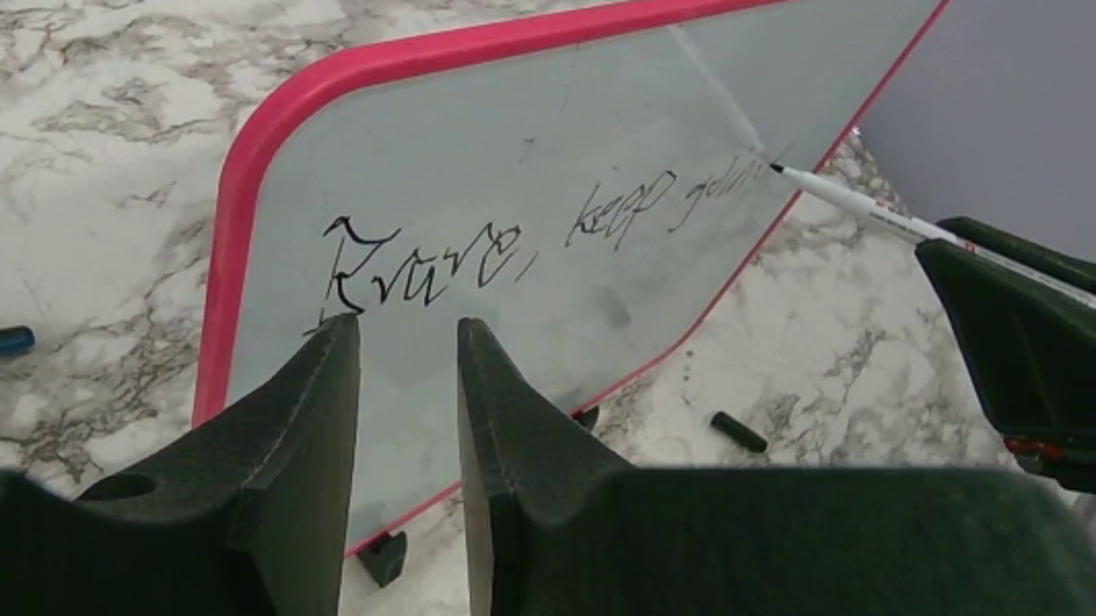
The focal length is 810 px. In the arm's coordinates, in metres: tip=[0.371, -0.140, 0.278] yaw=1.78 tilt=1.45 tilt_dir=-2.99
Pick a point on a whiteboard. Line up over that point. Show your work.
Whiteboard: at (549, 178)
Spot straight below the gripper: (164, 568)
Offset right in the picture ≈ 0.050 m
Offset up in the picture ≈ 0.068 m
Picture right, in the arm's axes = (cos(yaw), sin(yaw)) = (cos(1.78), sin(1.78)) = (-0.208, 0.978)
Picture up, in the arm's axes = (-sin(yaw), cos(yaw)) = (-0.978, -0.208)
Move = offset right · picture right + offset up · picture up = 0.050 · (-0.208, 0.978) + 0.068 · (-0.978, -0.208) = (-0.077, 0.035) m
Target = tip + move = (0.371, -0.140) + (-0.077, 0.035) = (0.294, -0.105) m
Length of the move = √((-0.077)² + 0.035²) = 0.085 m
Lined up already (within 0.02 m)? 0.085 ≥ 0.02, so no
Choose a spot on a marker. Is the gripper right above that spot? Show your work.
Marker: at (837, 194)
Spot straight below the gripper: (164, 568)
Offset right in the picture ≈ 0.217 m
Offset up in the picture ≈ 0.133 m
Picture right, in the arm's axes = (cos(yaw), sin(yaw)) = (cos(1.78), sin(1.78)) = (-0.208, 0.978)
Picture up, in the arm's axes = (-sin(yaw), cos(yaw)) = (-0.978, -0.208)
Move = offset right · picture right + offset up · picture up = 0.217 · (-0.208, 0.978) + 0.133 · (-0.978, -0.208) = (-0.175, 0.185) m
Target = tip + move = (0.371, -0.140) + (-0.175, 0.185) = (0.196, 0.045) m
Length of the move = √((-0.175)² + 0.185²) = 0.255 m
Lined up (within 0.02 m)? 0.255 ≥ 0.02, so no
